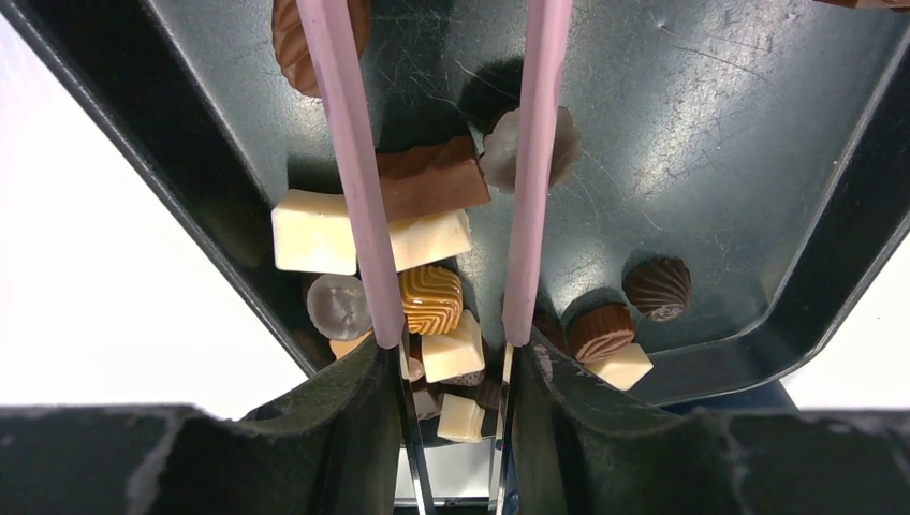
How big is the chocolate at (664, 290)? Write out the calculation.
True span ≈ 2.8 cm
Endpoints: (624, 290), (690, 290)
Apparent span = 690 - 624 = 66 px
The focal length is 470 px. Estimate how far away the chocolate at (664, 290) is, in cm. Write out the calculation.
Depth = focal length × true span / apparent span = 470 × 2.8 / 66 = 19.9 cm
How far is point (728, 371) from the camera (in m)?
0.254
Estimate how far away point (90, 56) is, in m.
0.104
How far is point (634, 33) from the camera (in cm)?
13.2
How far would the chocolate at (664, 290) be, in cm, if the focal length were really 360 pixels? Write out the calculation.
Depth = focal length × true span / apparent span = 360 × 2.8 / 66 = 15.3 cm
